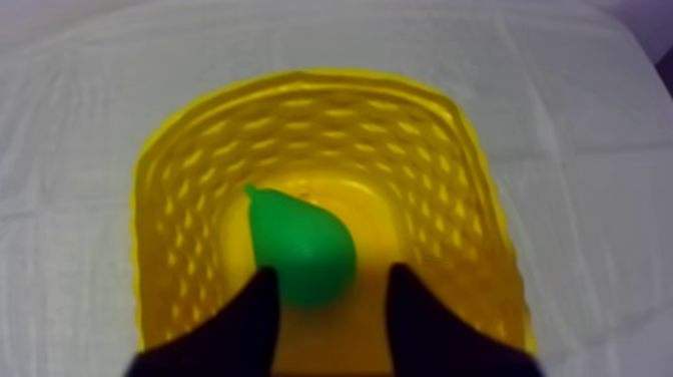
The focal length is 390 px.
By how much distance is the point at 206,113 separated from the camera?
0.628 feet

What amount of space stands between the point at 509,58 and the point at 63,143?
0.433 meters

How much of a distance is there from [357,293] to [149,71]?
0.871 feet

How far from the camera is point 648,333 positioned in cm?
25.8

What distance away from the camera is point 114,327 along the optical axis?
0.230 m

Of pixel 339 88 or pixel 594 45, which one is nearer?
pixel 339 88

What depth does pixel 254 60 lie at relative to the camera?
1.064 ft

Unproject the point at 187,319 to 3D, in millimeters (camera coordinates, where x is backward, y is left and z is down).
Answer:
(-185, 84, 68)

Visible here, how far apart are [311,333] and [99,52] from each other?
1.098 feet

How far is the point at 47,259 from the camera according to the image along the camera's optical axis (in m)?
0.241

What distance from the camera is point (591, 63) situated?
368 millimetres

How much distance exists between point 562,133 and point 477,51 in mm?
115

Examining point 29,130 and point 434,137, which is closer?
point 434,137

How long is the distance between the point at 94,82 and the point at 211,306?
0.252m

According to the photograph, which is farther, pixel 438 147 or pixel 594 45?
pixel 594 45

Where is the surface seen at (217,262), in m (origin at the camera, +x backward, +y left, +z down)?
(-0.238, 0.083, 0.046)

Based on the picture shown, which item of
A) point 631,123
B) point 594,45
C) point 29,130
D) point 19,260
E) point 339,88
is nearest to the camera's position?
point 339,88

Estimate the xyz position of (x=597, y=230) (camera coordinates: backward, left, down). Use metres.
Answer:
(-0.292, -0.220, 0.035)

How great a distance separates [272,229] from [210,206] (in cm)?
5.5

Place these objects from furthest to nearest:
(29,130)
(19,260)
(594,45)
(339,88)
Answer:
1. (594,45)
2. (29,130)
3. (19,260)
4. (339,88)

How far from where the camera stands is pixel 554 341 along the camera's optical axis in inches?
9.99

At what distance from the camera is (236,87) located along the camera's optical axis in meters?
0.189

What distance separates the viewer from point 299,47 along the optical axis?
0.334 meters
